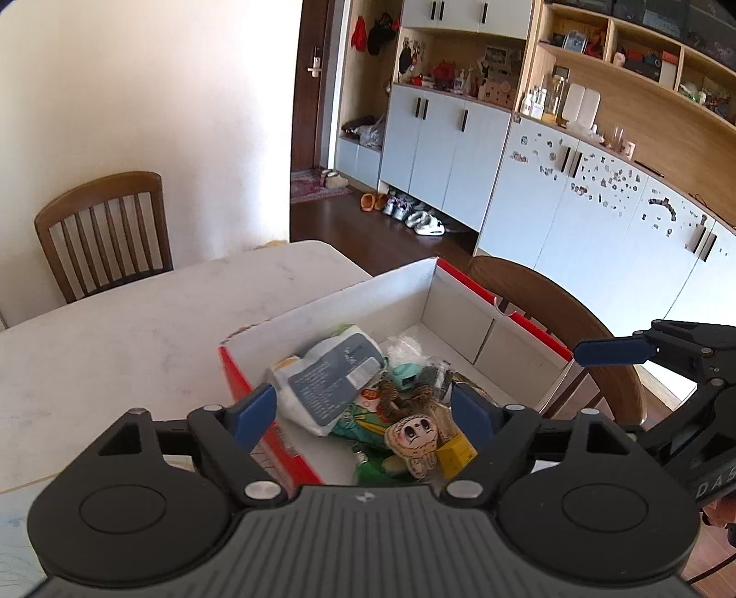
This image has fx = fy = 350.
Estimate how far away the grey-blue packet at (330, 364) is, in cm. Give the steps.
Physical size: about 11.5 cm
Edge pixels: (286, 417), (361, 330)
Size in pixels = sqrt((361 - 286)^2 + (417 - 330)^2) = 115 px
Distance from the camera = focal length * physical size / size in pixels = 350 * 11.5 / 115 = 35.0 cm
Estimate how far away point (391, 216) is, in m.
2.513
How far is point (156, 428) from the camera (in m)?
0.081
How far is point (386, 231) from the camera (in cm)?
233.4
